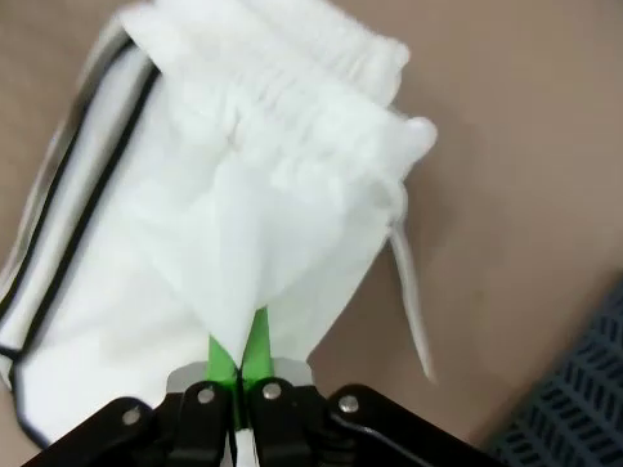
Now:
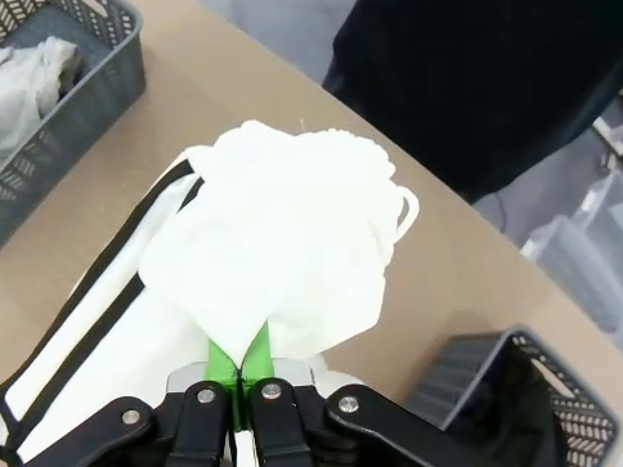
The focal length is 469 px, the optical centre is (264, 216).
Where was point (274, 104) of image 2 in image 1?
out of view
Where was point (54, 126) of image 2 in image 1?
out of view
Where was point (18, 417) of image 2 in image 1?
moved
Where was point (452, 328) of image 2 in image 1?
out of view
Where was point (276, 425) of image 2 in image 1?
on the gripper
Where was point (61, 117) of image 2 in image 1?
out of view
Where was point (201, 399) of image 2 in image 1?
on the gripper
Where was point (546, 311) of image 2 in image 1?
out of view
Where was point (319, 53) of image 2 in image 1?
out of view
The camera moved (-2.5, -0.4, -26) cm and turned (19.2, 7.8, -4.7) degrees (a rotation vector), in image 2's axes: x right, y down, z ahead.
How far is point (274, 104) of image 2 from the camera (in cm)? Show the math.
Match in image 1: out of view, so can't triangulate
Depth ≈ 53.1 cm
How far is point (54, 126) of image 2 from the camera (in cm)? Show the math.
Match in image 1: out of view, so can't triangulate
Depth ≈ 39.3 cm
